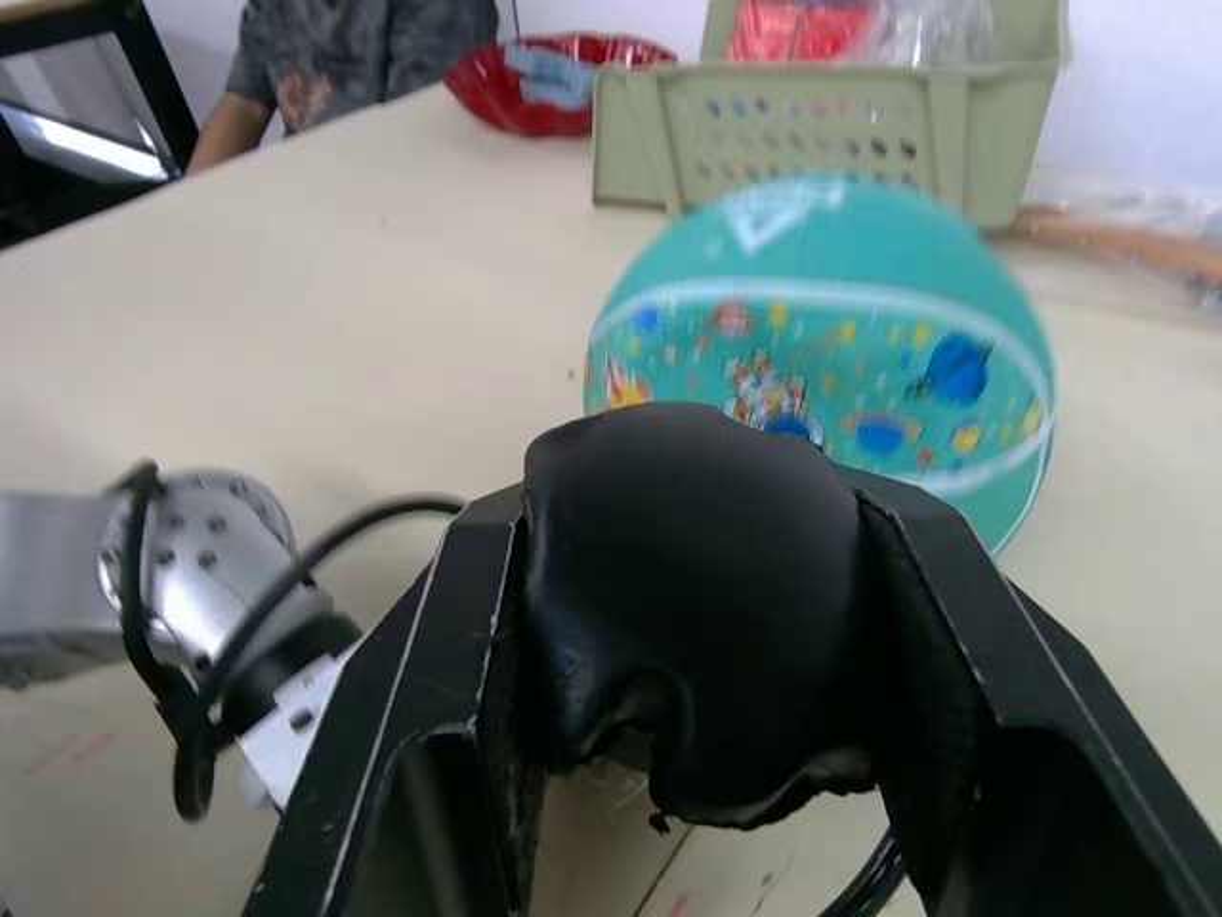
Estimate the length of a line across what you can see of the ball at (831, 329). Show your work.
Real size ≈ 14.8 cm
Edge pixels: (636, 262), (1053, 406)
Apparent size = sqrt((1053 - 636)^2 + (406 - 262)^2) = 441 px
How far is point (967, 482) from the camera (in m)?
0.218
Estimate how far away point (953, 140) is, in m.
0.452
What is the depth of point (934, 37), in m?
0.484
